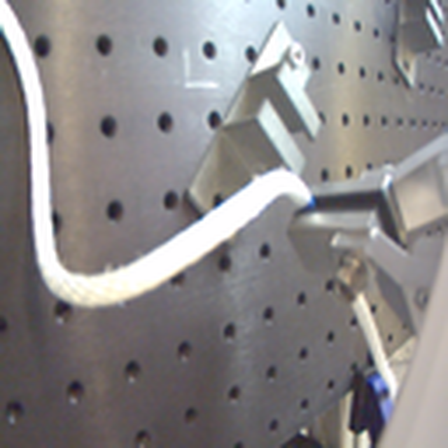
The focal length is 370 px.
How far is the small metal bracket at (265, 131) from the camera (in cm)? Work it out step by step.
True span ≈ 3.3 cm
Edge pixels: (228, 112), (296, 148)
Span in pixels = √((296 − 228)² + (148 − 112)²) = 77 px
Depth = focal length × true span / span in pixels = 370 × 3.3 / 77 = 15.9 cm
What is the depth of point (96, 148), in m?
0.13
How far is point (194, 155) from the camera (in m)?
0.15
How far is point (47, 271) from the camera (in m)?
0.09
